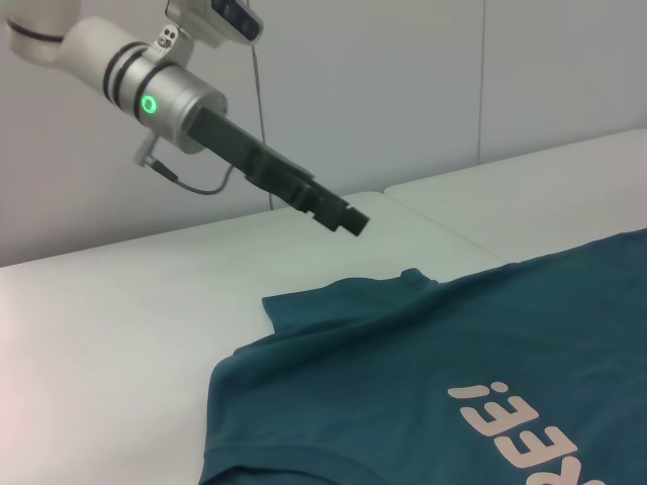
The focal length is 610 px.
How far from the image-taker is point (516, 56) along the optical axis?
3.319 ft

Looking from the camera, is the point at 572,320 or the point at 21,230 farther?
the point at 21,230

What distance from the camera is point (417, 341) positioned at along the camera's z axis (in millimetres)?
581

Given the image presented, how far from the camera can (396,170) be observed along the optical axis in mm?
1018

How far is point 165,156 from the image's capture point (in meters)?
0.86

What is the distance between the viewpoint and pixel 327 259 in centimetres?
76.5

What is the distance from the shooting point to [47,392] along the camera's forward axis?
549 millimetres

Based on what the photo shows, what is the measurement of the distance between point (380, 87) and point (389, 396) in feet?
1.88

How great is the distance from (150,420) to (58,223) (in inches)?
17.40

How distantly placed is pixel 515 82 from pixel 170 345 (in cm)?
73.3

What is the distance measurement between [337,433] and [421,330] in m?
0.16

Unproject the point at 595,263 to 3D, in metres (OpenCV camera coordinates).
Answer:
(0.305, 0.021, 0.707)

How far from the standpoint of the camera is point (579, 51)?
105.3 centimetres

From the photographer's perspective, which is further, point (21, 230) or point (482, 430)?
point (21, 230)

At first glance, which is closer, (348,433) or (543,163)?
(348,433)

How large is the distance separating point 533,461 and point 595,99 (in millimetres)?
863

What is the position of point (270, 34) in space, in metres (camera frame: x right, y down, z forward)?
(-0.082, -0.291, 0.853)

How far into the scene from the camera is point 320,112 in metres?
0.93

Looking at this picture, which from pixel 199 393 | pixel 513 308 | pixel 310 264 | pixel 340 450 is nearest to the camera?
pixel 340 450

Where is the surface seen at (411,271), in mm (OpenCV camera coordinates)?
(96, 31, 709)

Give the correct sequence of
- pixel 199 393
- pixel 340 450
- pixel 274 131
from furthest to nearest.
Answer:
pixel 274 131 > pixel 199 393 > pixel 340 450

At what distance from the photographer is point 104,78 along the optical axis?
470mm

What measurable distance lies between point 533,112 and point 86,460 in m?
0.90
